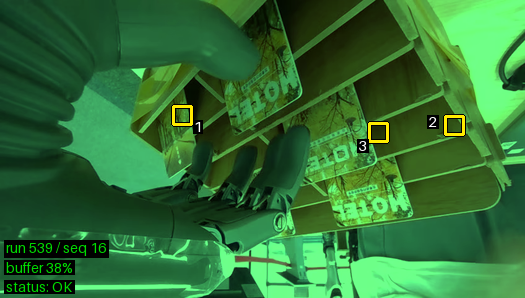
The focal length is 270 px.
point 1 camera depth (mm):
189
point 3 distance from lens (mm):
163
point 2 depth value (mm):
132
